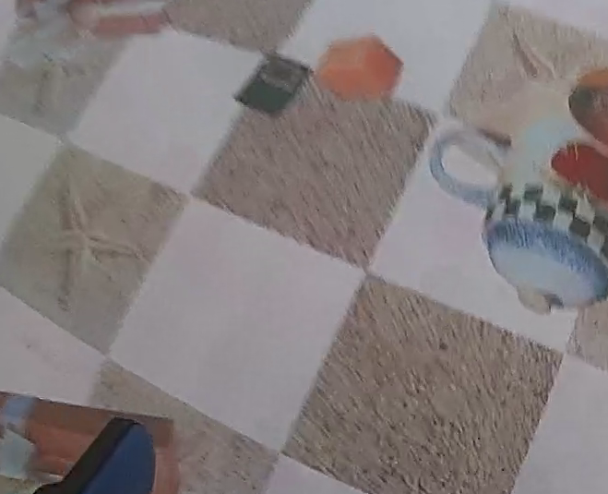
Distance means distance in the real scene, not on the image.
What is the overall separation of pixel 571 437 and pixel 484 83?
123 mm

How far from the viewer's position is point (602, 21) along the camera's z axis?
189 millimetres

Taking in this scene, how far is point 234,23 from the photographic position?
0.705ft

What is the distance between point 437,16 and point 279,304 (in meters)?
0.124

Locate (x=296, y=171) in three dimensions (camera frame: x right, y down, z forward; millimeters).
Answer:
(-3, -25, 189)

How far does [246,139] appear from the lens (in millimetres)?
196

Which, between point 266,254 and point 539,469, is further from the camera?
point 266,254

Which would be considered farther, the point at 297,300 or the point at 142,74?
the point at 142,74

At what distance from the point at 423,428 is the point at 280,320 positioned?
0.177 feet

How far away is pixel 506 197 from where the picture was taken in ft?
0.572

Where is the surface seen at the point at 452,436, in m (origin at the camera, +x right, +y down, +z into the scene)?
(0.042, 0.055, 0.153)

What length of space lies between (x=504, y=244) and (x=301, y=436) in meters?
0.086

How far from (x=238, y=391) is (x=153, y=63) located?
13.3 centimetres

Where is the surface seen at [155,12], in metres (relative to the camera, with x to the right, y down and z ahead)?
(-0.066, -0.100, 0.225)

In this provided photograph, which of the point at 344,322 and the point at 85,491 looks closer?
the point at 85,491

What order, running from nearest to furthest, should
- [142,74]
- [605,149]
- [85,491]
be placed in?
[85,491], [605,149], [142,74]

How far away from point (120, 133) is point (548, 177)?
6.15 inches

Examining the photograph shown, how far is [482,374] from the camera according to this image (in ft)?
0.517

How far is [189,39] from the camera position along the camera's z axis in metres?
0.216

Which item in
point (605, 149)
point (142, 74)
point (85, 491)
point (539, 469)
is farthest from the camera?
point (142, 74)

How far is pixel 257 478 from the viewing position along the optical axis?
6.22 inches

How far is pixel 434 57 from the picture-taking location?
0.641 ft

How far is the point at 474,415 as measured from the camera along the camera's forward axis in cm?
15.4
